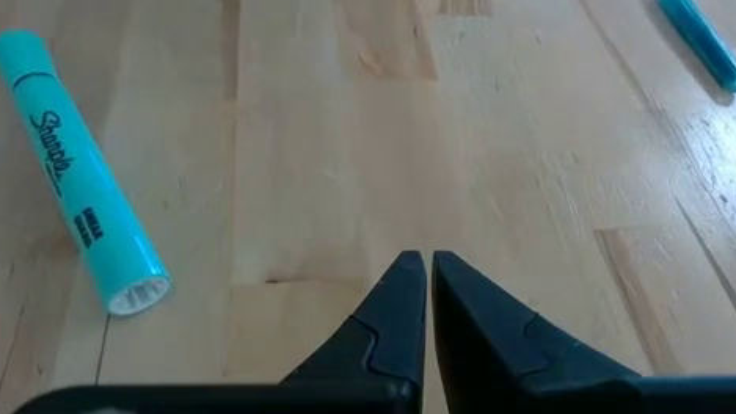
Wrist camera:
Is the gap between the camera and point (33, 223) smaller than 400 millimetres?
yes

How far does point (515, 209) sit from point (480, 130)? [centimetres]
4.0 centimetres

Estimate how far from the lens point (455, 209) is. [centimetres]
19.0 centimetres

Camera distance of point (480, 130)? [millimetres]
213 millimetres

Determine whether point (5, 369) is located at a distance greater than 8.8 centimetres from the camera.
yes

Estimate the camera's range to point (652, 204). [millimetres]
203 millimetres

